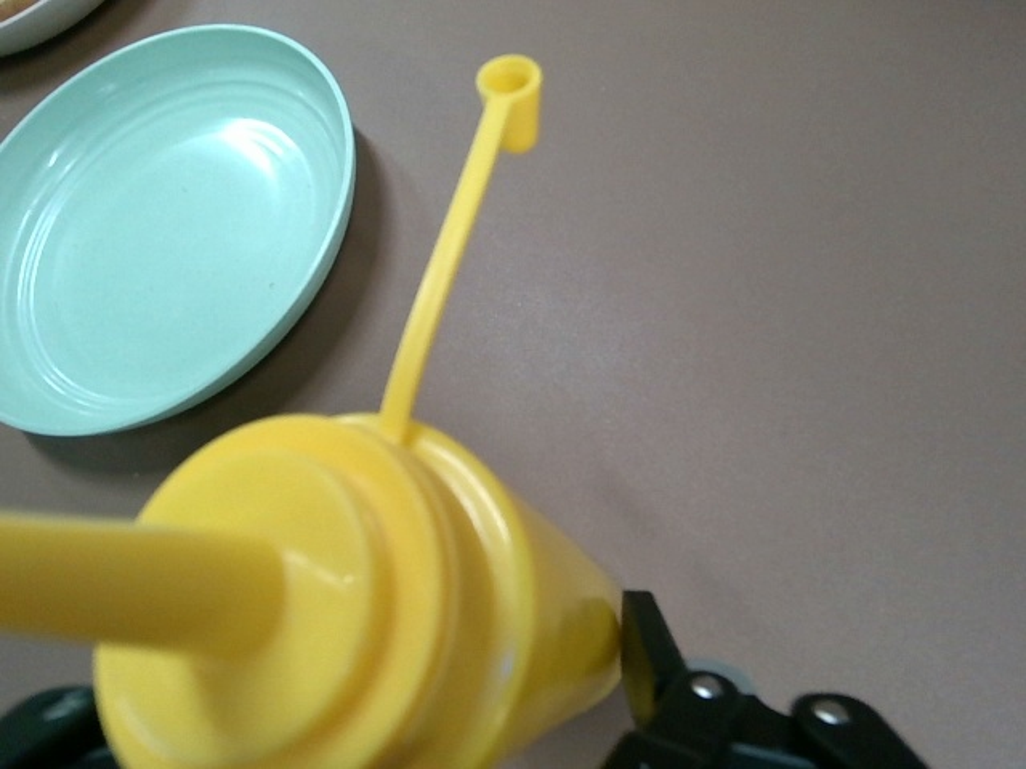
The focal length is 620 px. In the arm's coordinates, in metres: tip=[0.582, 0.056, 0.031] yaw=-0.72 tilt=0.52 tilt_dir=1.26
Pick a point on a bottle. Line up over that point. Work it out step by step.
Bottle: pixel (353, 609)
Spot straight below the gripper: (475, 612)
Offset right in the image ≈ 0.020 m (as if seen from straight overhead; perspective puts the point's pixel left of the landing spot)
Offset up in the image ≈ 0.000 m
Image right, in the arm's axes = (cos(yaw), sin(yaw)) = (cos(-0.72), sin(-0.72)) = (0.752, -0.659)
Image up, in the arm's axes = (-sin(yaw), cos(yaw)) = (0.659, 0.752)
Move = offset right * image right + offset up * image up = 0.020 * (0.752, -0.659) + 0.000 * (0.659, 0.752) = (0.015, -0.013) m
Goal = tip + move = (0.582, 0.056) + (0.015, -0.013) = (0.597, 0.043) m
Length of the move = sqrt(0.015^2 + (-0.013)^2) = 0.01985 m
Lined up before moving (within 0.02 m)? 0.01985 < 0.02, so yes
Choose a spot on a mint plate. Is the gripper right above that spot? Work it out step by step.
Mint plate: pixel (162, 241)
Spot straight below the gripper: (475, 612)
Offset right in the image ≈ -0.158 m
Offset up in the image ≈ 0.162 m
Image right, in the arm's axes = (cos(yaw), sin(yaw)) = (cos(-0.72), sin(-0.72)) = (0.752, -0.659)
Image up, in the arm's axes = (-sin(yaw), cos(yaw)) = (0.659, 0.752)
Move = offset right * image right + offset up * image up = -0.158 * (0.752, -0.659) + 0.162 * (0.659, 0.752) = (-0.012, 0.226) m
Goal = tip + move = (0.582, 0.056) + (-0.012, 0.226) = (0.570, 0.282) m
Length of the move = sqrt((-0.012)^2 + 0.226^2) = 0.226 m
Lined up (within 0.02 m)? 0.226 >= 0.02, so no
